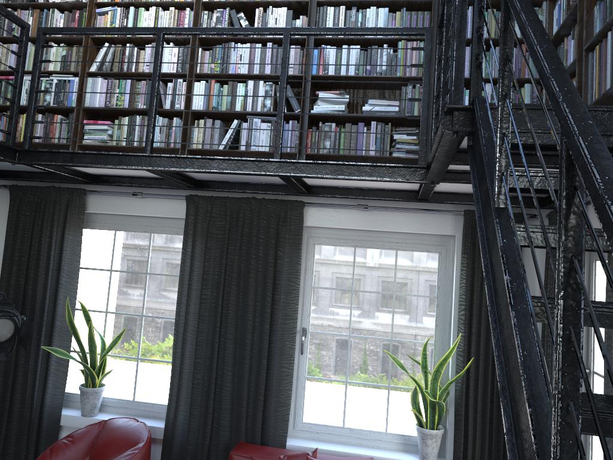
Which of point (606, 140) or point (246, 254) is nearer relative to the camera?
point (606, 140)

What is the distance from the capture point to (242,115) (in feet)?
13.2

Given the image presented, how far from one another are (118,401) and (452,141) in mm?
3534

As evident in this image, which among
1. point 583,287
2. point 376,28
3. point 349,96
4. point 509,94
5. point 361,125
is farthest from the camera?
point 349,96

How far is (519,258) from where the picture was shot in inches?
43.2

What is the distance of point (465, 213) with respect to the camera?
12.4 feet

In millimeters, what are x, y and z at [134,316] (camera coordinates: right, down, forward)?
(-1404, 882, 4342)

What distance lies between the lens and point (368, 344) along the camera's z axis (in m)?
4.02

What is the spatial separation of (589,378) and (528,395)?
2774 mm

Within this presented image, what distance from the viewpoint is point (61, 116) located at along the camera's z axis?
4222 millimetres

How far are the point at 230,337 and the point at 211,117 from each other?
5.54ft

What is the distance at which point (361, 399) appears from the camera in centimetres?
399

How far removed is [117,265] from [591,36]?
3723 millimetres

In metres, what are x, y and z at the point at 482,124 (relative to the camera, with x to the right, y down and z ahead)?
(0.55, -0.26, 1.66)

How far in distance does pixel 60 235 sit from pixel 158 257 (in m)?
0.78

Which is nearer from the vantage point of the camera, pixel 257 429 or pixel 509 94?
pixel 509 94

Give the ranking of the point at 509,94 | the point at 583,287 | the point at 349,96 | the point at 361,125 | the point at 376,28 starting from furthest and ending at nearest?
the point at 349,96 → the point at 361,125 → the point at 376,28 → the point at 509,94 → the point at 583,287

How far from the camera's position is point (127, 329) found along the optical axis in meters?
4.34

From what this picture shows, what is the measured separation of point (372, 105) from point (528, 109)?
206cm

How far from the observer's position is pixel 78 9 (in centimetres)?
437

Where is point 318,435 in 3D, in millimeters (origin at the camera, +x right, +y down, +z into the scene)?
(92, 1706, 3989)

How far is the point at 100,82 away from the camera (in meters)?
4.17

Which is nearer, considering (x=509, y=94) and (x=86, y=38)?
(x=509, y=94)
